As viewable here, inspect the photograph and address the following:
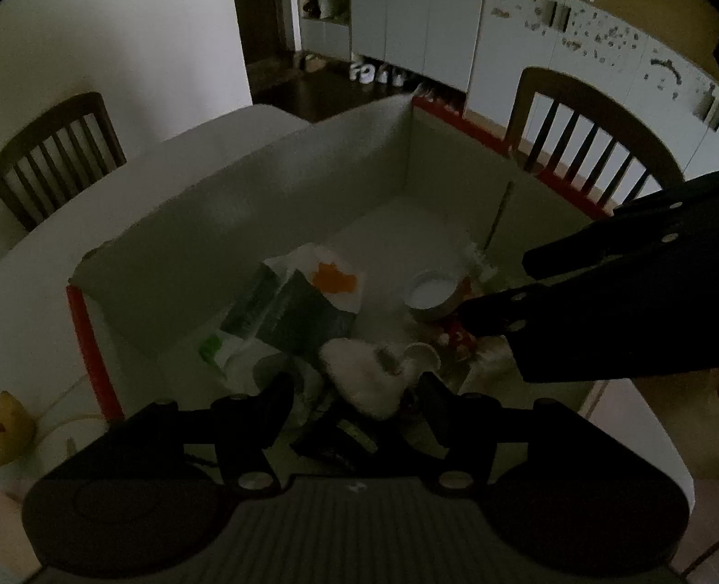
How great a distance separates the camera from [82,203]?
1.106 feet

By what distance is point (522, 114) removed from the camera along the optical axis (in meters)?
0.666

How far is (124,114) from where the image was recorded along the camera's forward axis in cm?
78.6

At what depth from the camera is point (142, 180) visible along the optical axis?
0.352 metres

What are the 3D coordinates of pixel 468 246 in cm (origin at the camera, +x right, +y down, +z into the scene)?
(9.3, -3.9, 28.0)

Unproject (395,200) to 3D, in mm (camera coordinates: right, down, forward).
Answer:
(34, -86, 313)

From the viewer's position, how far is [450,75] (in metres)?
1.648

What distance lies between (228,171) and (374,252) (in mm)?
138

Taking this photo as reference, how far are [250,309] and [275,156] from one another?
0.309 feet

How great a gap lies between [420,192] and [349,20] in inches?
94.03

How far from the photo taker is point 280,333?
0.177 meters

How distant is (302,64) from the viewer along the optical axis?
7.286 ft

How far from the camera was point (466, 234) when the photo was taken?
280 mm

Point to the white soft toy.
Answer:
(364, 373)

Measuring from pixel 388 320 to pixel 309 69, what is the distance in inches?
104.24

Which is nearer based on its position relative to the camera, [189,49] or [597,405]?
[597,405]

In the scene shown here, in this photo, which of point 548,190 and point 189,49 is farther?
point 189,49

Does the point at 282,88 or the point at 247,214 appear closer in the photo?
the point at 247,214
